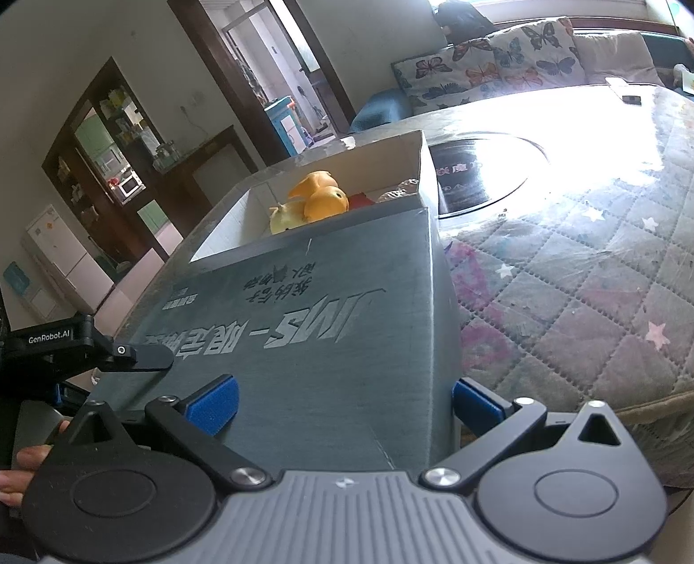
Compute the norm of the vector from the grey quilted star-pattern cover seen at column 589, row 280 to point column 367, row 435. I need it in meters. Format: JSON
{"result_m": 0.20}
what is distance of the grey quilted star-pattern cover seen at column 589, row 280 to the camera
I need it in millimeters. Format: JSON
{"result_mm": 192}
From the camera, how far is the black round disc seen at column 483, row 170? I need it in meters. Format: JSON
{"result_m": 0.38}
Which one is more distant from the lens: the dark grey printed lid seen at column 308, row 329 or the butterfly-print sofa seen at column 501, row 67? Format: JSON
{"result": "butterfly-print sofa"}
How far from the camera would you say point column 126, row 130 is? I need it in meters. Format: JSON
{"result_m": 2.42}
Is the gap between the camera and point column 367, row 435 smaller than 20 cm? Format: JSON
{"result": true}
